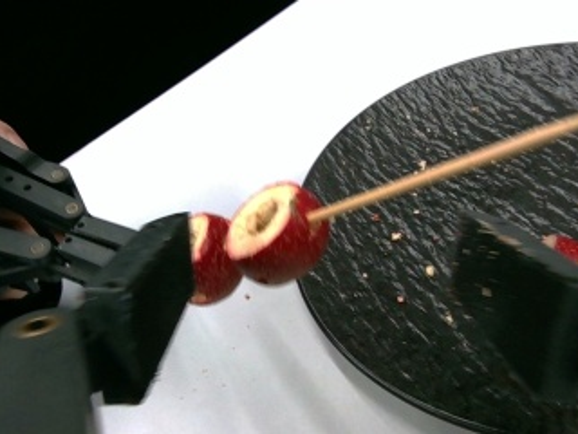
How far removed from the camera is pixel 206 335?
216 millimetres

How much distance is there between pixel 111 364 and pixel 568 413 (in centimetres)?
12.6

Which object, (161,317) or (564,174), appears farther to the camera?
(564,174)

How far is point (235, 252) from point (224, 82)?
36.6cm

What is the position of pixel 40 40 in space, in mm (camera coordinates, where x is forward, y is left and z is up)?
(591, 374, 265)

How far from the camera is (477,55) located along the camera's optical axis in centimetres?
27.7

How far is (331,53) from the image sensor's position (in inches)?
14.79

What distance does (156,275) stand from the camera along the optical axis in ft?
0.25

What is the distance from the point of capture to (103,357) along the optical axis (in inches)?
2.67

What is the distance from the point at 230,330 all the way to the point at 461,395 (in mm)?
122

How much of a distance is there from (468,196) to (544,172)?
0.113 feet

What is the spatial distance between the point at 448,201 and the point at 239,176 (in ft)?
0.54

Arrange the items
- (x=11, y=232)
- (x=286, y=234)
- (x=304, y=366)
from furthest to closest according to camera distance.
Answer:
(x=304, y=366) → (x=11, y=232) → (x=286, y=234)

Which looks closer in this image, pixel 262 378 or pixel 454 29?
pixel 262 378

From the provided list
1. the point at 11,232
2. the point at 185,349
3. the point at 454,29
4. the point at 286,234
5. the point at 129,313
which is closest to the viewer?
the point at 129,313

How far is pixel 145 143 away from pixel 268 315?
29.3 centimetres

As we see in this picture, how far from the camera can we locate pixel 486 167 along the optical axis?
0.20m

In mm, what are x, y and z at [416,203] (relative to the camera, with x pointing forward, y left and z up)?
(200, -65, 7)

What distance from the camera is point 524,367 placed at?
2.89 inches

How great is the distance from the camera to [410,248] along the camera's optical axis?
0.605 feet

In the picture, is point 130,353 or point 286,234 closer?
point 130,353

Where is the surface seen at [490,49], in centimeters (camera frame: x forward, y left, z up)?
(27.5, -14.3, 11.9)

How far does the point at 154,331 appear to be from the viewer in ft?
0.25
